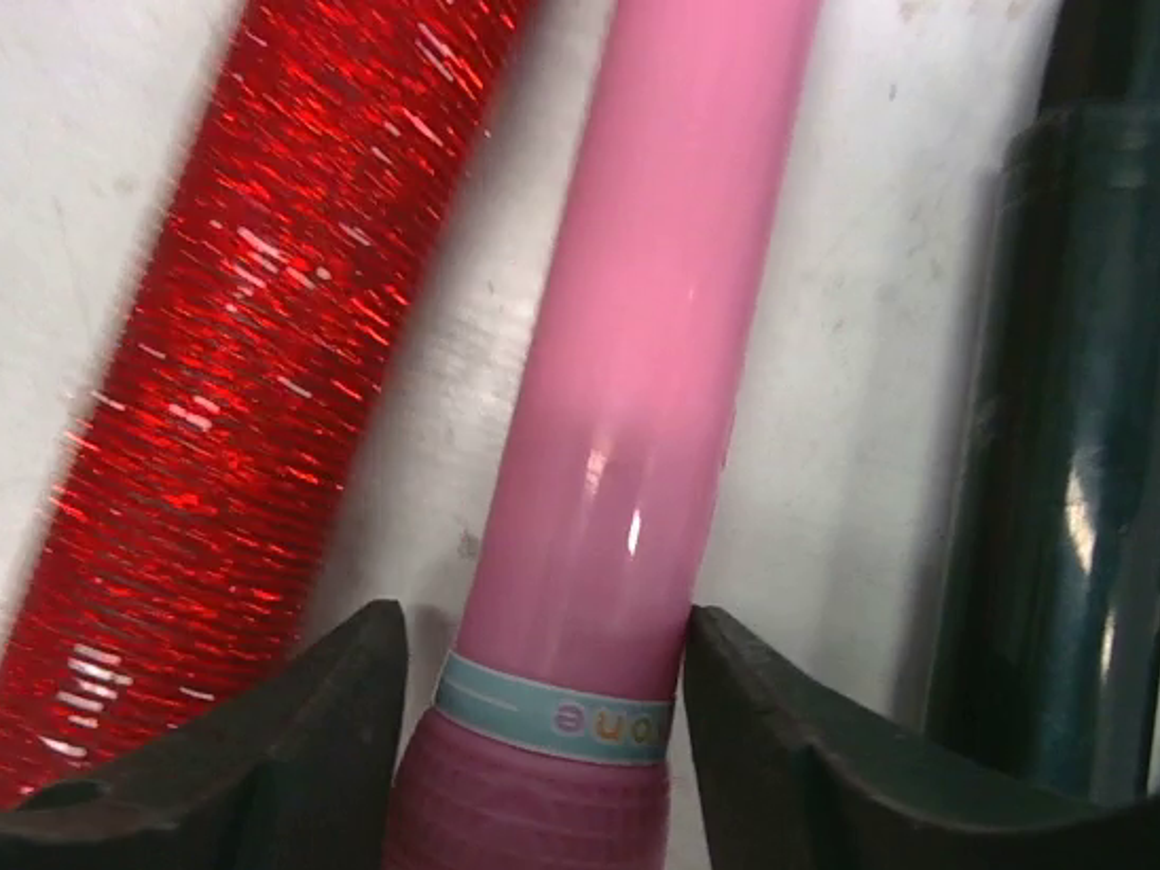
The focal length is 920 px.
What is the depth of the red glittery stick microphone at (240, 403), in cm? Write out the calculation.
Actual span: about 3.4 cm
Opposite edges: (113, 357), (355, 446)
Span in the image = sqrt((355 - 113)^2 + (446 - 357)^2) = 258 px
Depth = focal length * actual span / span in the image = 920 * 3.4 / 258 = 12.1 cm
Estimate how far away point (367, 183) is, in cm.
12.5
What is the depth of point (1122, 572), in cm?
13.2
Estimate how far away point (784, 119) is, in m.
0.14
